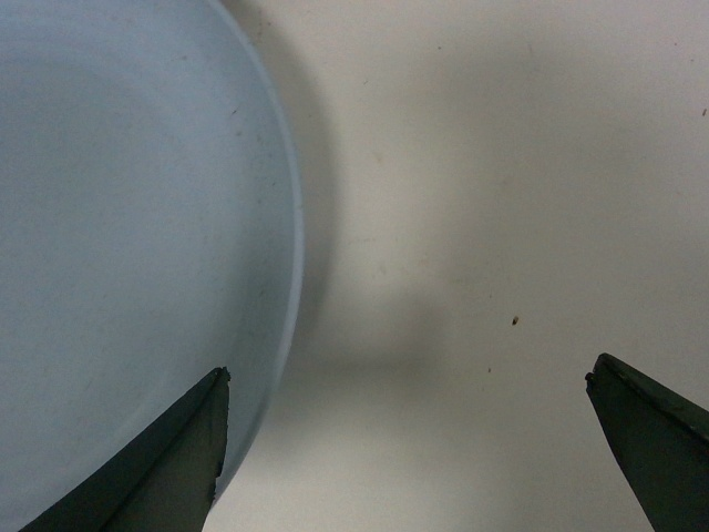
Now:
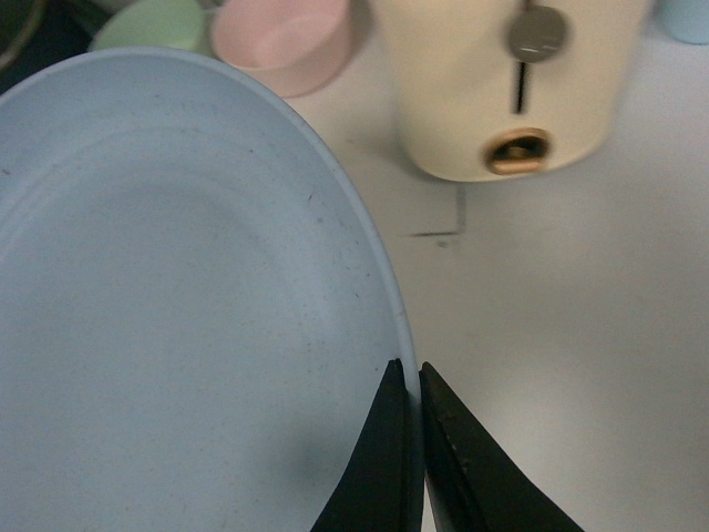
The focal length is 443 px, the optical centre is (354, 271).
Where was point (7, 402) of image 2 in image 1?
out of view
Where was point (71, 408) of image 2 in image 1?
out of view
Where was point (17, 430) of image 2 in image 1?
out of view
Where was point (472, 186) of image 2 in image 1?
out of view
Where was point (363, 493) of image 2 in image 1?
on the gripper
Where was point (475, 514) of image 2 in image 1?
on the gripper
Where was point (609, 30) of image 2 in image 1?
out of view
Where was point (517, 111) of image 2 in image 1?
out of view
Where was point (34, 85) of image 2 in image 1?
out of view
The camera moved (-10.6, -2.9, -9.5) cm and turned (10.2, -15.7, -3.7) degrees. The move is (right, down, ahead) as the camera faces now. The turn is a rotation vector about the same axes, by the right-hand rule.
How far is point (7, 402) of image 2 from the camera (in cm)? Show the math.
Match in image 1: out of view, so can't triangulate
Depth ≈ 15.8 cm
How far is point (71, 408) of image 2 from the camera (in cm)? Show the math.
Match in image 1: out of view, so can't triangulate
Depth ≈ 15.0 cm
